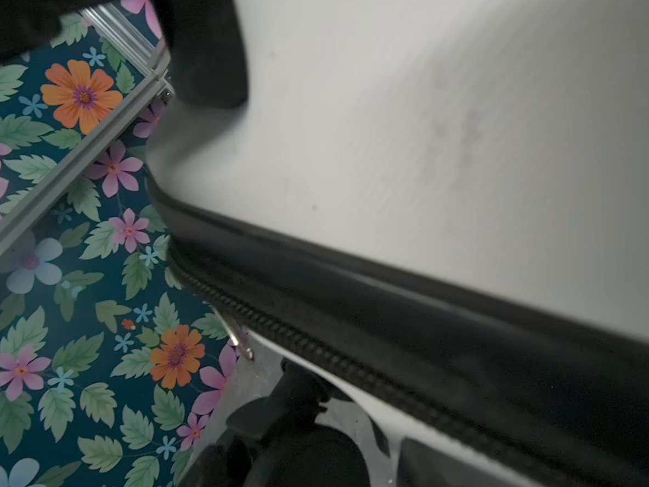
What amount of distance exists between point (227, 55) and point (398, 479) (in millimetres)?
92

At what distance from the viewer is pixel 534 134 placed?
0.047m

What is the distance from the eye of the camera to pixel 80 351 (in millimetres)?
555

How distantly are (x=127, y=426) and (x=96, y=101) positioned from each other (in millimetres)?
511

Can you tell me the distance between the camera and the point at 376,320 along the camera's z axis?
0.072m

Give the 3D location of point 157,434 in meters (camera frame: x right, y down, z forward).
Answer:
(-0.283, 0.303, 0.606)

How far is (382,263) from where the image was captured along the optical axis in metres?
0.068

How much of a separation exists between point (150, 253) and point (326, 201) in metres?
0.650

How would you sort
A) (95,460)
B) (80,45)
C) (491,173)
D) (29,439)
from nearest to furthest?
1. (491,173)
2. (29,439)
3. (95,460)
4. (80,45)

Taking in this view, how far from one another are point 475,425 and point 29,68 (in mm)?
753

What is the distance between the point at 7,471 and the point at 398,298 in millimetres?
674

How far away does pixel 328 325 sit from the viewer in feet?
0.267

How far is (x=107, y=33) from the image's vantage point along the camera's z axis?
623mm

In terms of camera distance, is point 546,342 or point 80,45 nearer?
point 546,342

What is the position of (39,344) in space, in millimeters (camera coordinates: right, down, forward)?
(-422, 140, 523)

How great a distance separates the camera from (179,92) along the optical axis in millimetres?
89

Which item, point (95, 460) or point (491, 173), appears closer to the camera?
point (491, 173)

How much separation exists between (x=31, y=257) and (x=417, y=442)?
642 millimetres

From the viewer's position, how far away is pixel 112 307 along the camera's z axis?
1.938 ft

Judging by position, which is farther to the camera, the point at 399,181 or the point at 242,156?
the point at 242,156

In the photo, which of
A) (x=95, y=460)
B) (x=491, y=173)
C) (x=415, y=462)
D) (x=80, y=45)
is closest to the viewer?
(x=491, y=173)

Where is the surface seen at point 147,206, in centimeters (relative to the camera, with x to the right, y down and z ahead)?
(-31.7, -6.3, 64.9)

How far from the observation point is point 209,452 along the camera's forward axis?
9.2 cm
